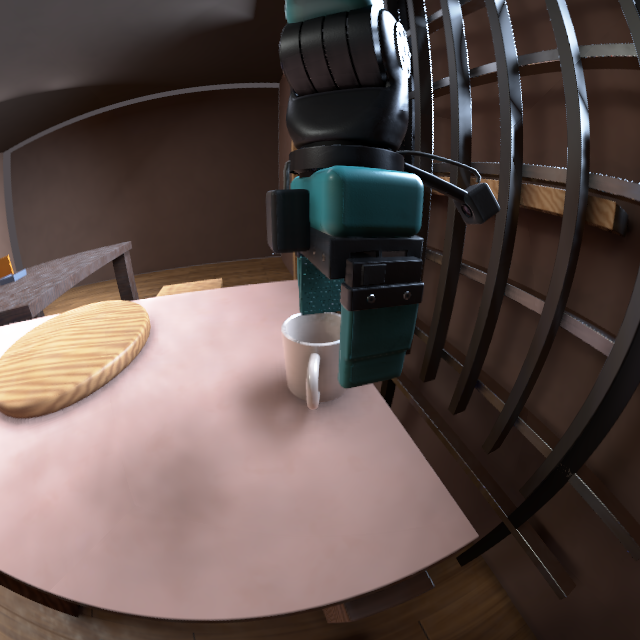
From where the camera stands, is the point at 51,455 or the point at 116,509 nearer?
the point at 116,509

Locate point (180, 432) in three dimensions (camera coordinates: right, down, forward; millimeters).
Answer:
(-149, 121, 251)

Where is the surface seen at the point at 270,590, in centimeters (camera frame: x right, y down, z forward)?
(-3.4, 18.6, 12.1)

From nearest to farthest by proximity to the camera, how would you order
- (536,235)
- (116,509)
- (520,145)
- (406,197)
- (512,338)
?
(406,197) < (116,509) < (520,145) < (536,235) < (512,338)

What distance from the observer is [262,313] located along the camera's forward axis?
0.517 meters

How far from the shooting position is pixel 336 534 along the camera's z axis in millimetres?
165

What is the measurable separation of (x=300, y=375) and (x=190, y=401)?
0.141 meters

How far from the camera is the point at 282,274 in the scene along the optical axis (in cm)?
317.4

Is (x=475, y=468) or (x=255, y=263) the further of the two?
(x=255, y=263)

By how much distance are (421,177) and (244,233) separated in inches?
154.92

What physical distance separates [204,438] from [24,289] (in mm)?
1264

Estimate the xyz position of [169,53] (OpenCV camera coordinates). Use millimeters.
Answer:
(-1442, -2553, 1432)

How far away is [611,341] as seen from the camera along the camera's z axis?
0.740ft

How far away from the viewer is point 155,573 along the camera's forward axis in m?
0.114

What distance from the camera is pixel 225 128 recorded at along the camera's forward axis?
2970 millimetres

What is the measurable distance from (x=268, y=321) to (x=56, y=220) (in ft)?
15.558

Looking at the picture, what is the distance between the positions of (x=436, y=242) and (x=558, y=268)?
49.5cm

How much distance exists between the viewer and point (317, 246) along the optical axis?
0.139 metres

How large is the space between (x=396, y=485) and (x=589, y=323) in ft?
1.234

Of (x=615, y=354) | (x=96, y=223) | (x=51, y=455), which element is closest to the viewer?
(x=51, y=455)

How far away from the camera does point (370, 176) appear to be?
111 millimetres

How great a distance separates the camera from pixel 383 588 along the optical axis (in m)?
0.136

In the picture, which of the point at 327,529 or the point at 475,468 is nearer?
the point at 327,529
